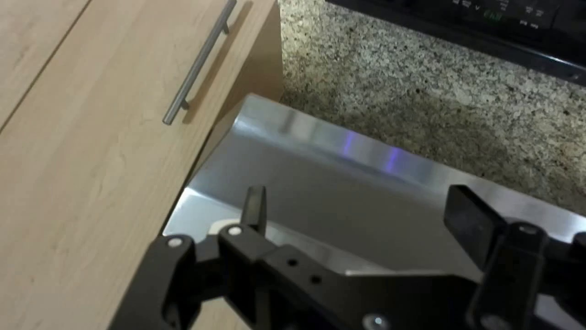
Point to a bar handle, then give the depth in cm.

(201,62), 43 centimeters

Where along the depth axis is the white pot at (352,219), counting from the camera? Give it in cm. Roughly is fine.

I'd need a view that shows the white pot, and this one doesn't.

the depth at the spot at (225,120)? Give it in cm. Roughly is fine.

Close to 36 centimeters.

